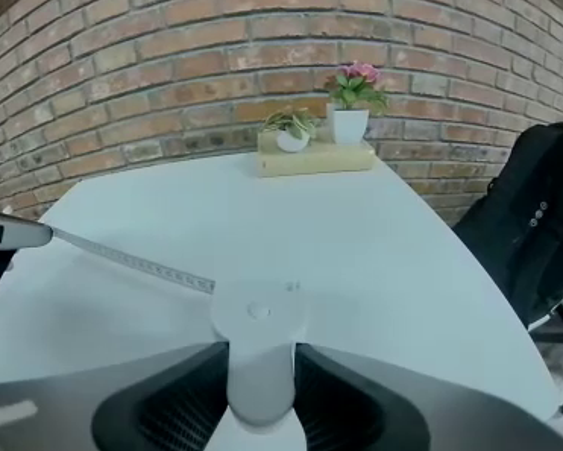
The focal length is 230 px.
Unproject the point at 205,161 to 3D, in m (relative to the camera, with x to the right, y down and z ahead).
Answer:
(-0.178, -0.152, 0.518)

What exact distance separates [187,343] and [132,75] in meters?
0.553

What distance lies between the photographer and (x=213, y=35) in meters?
0.385

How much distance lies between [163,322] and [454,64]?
31.08 inches

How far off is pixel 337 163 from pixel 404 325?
31.1 cm

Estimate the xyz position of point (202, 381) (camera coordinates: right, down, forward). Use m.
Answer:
(-0.032, 0.065, 0.081)

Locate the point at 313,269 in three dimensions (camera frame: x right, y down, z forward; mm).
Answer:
(36, 50, 256)

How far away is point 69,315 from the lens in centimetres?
20.8

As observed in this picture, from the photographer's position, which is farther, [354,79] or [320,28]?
[320,28]

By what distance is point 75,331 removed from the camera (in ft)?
0.631

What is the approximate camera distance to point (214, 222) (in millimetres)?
335

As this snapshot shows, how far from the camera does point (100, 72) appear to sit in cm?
38.2

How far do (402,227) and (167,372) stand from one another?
31.8 centimetres

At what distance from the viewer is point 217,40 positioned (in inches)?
15.45

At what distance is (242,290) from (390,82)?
0.580 meters

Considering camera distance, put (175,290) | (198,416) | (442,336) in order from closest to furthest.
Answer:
(198,416) < (442,336) < (175,290)

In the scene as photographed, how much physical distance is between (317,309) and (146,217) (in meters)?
0.318

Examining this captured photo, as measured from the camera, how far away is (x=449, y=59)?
433 millimetres

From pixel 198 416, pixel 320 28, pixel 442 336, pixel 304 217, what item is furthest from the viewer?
pixel 320 28

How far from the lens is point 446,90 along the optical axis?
481mm

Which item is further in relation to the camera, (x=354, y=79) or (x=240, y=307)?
(x=354, y=79)

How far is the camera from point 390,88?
48.1 centimetres
